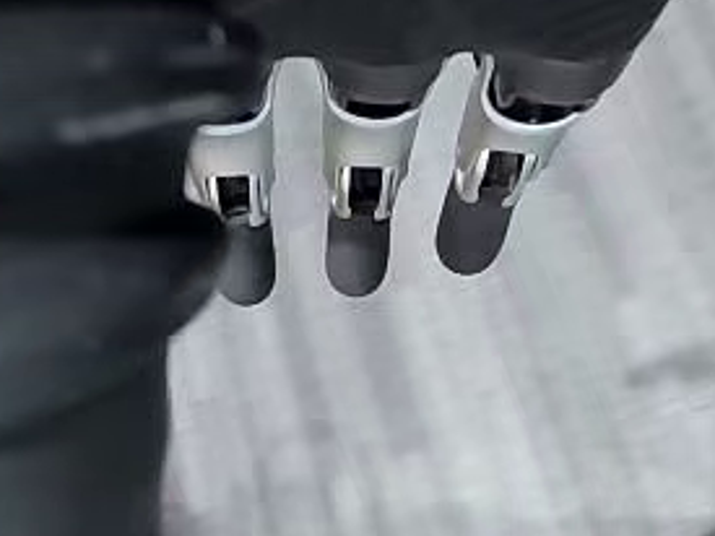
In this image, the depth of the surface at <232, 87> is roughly 2 in.
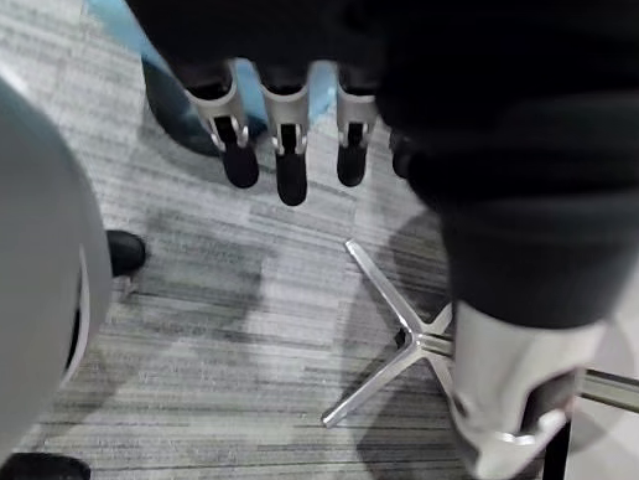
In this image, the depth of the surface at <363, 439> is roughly 26 in.
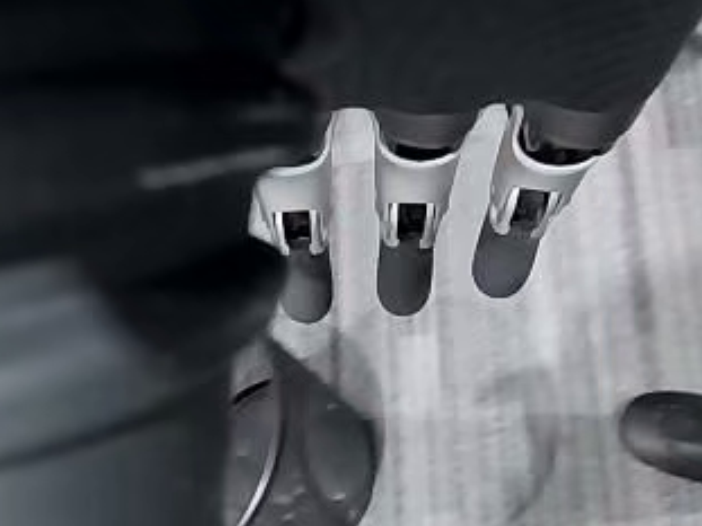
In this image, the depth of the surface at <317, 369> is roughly 25 in.
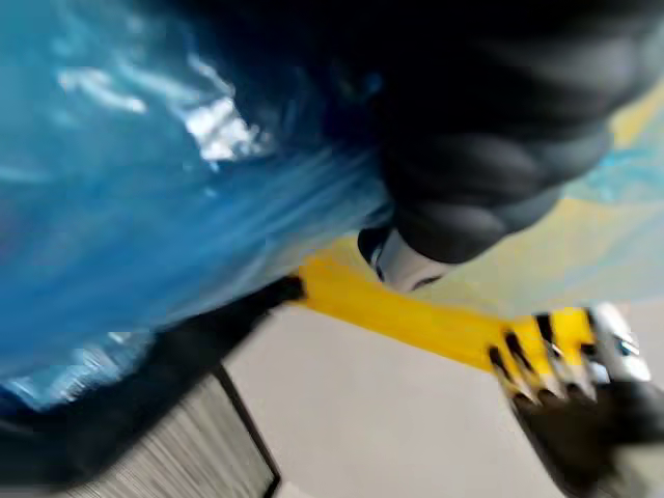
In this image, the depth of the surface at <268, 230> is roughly 3 in.
